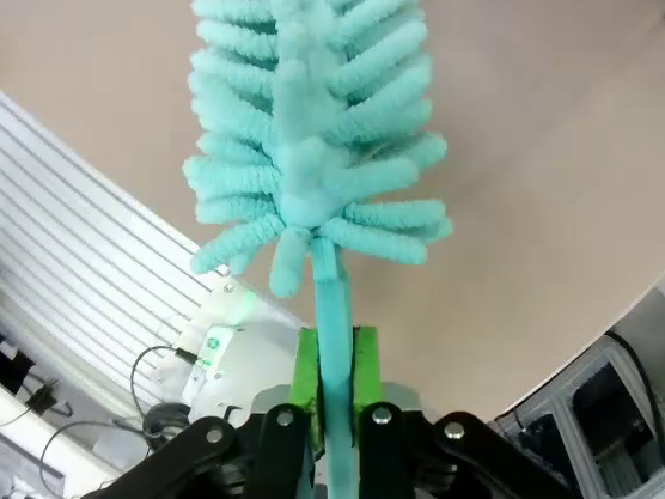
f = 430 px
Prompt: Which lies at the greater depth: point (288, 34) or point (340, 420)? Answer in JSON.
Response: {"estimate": "point (340, 420)"}

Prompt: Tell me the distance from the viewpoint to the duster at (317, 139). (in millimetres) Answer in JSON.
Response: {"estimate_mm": 98}

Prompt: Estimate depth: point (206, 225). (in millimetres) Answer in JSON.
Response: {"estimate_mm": 338}

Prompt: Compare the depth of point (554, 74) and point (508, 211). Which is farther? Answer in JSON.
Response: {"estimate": "point (508, 211)"}

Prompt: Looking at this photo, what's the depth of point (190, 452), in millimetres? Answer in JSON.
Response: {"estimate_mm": 87}

